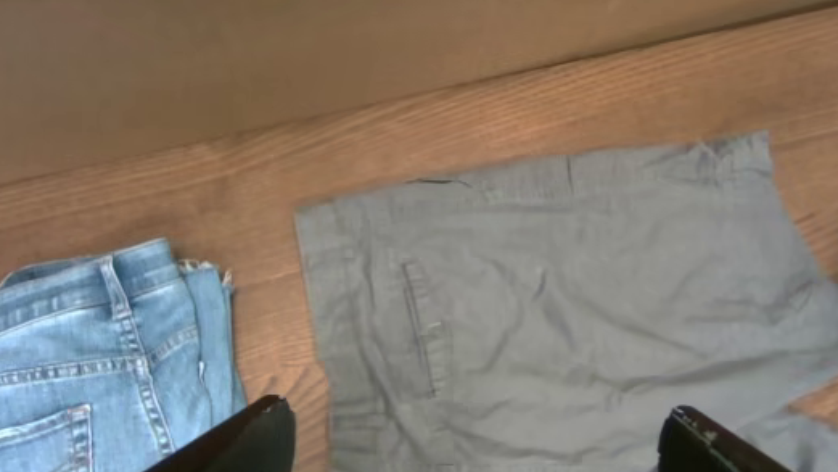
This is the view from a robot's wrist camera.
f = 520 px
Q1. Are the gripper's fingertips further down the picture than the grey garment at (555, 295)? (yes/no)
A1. Yes.

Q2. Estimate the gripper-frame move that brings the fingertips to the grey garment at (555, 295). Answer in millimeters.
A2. Right: 75 mm, down: 209 mm, forward: 377 mm.

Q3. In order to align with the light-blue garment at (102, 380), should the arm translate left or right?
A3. Left.

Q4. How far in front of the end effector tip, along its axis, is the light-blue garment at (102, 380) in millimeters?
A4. Around 244 mm.

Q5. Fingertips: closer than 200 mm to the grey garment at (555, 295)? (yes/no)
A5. No.

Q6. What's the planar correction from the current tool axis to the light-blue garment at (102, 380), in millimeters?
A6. Left: 297 mm, down: 205 mm.

